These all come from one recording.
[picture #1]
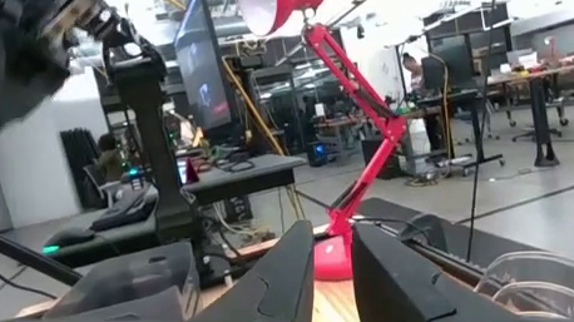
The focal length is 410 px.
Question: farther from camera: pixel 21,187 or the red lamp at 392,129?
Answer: pixel 21,187

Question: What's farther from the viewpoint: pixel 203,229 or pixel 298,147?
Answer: pixel 298,147

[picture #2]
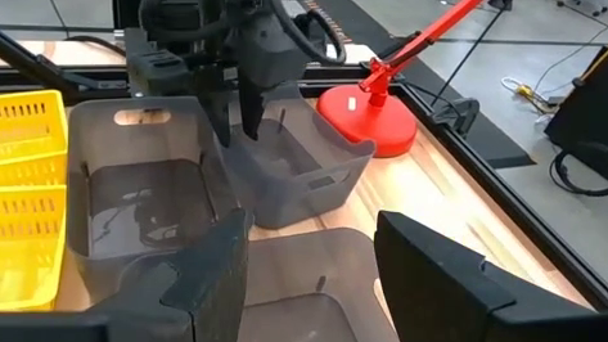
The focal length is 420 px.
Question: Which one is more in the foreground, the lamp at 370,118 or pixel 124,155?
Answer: pixel 124,155

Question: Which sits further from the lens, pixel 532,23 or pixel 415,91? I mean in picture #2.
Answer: pixel 532,23

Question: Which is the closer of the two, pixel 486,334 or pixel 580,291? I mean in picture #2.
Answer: pixel 486,334

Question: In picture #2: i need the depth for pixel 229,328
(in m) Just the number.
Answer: 0.08

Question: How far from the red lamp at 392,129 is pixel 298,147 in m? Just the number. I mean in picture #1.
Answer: 4.94

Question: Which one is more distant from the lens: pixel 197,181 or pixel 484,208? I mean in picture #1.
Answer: pixel 484,208

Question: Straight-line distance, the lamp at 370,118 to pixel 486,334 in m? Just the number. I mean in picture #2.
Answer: 0.54

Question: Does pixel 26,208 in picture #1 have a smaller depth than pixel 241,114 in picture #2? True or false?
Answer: false

